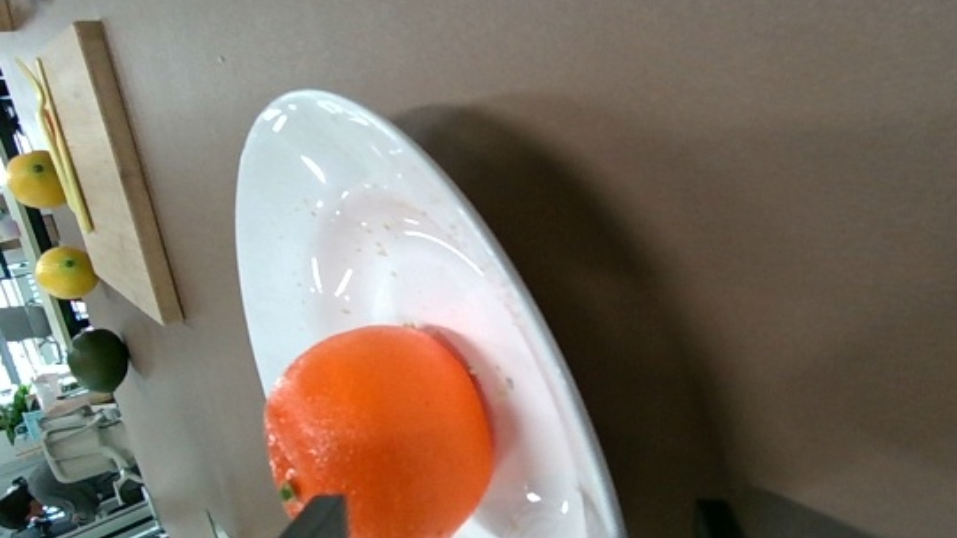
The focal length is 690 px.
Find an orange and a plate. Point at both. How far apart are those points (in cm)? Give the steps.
Orange: pixel (375, 420), depth ~ 18.8 cm
Plate: pixel (356, 230), depth ~ 22.8 cm
Offset in the image plane ~ 5.7 cm
Depth offset = 22.8 - 18.8 = 4.0 cm
Straight-line distance = sqrt(offset in the image plane**2 + depth offset**2) = sqrt(5.7**2 + 4.0**2) = 7.0 cm
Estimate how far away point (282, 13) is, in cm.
26.8
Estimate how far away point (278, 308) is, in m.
0.27
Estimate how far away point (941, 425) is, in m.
0.12
